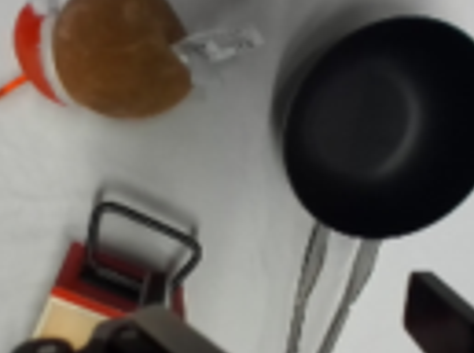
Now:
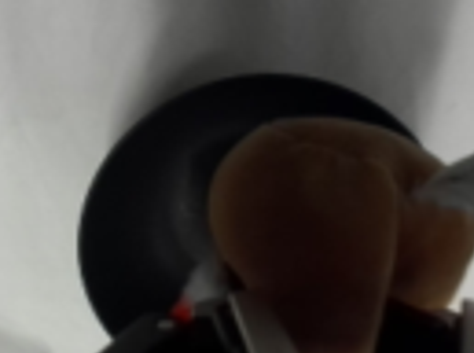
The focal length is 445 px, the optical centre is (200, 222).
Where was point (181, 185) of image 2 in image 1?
[323, 99]
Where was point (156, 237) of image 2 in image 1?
[302, 132]
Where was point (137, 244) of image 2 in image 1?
[295, 132]
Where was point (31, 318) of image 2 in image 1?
[191, 193]
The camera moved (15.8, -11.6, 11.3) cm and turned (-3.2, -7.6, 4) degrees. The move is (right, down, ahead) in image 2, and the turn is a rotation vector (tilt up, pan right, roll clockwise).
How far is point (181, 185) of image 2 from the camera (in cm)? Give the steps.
In image 1: (323, 99)
Lens distortion: small
With the camera's turn undone = (323, 99) rotated by (3.2, 7.6, -4) degrees = (382, 54)
Disparity in x = 382 - 181 = 201 px
Pixels from centre = 382 - 200 = 182 px
Depth = (focal length * move right - pixels from centre * move ahead) / disparity = (445 * 15.8 - 182 * 11.3) / 201 = (7031 - 2056.6) / 201 = 4974.4 / 201 = 24.7 cm
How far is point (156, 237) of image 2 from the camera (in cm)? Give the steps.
In image 1: (302, 132)
Lens distortion: small
With the camera's turn undone = (302, 132) rotated by (3.2, 7.6, -4) degrees = (360, 92)
Disparity in x = 360 - 156 = 204 px
Pixels from centre = 360 - 200 = 160 px
Depth = (focal length * move right - pixels from centre * move ahead) / disparity = (445 * 15.8 - 160 * 11.3) / 204 = (7031 - 1808) / 204 = 5223 / 204 = 25.6 cm
